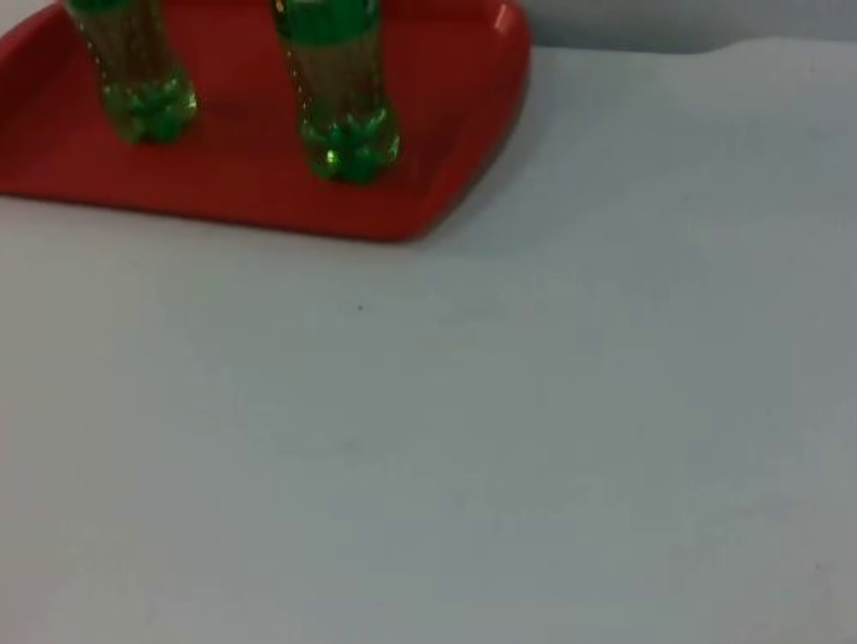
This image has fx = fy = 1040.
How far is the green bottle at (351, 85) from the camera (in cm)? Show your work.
True size ~ 5.1 cm
Edges: (296, 95), (382, 81)
Apparent size = sqrt((382 - 296)**2 + (95 - 81)**2) = 87 px
Distance from the camera = focal length * true size / apparent size = 1040 * 5.1 / 87 = 61.0 cm
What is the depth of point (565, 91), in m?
0.696
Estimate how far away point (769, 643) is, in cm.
42.5
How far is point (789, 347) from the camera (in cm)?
52.8
